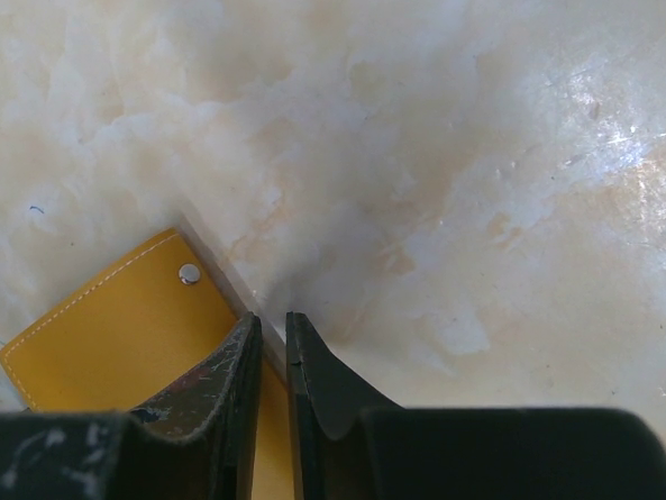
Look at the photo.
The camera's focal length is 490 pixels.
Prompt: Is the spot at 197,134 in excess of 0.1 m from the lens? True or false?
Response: True.

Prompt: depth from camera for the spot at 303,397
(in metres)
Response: 0.086 m.

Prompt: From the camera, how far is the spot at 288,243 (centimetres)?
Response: 14.6 cm.

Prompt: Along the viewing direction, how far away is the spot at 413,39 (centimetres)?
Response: 12.4 cm.

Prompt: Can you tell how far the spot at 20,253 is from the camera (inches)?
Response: 6.9 in.

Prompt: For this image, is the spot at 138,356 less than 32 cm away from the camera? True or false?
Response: True.

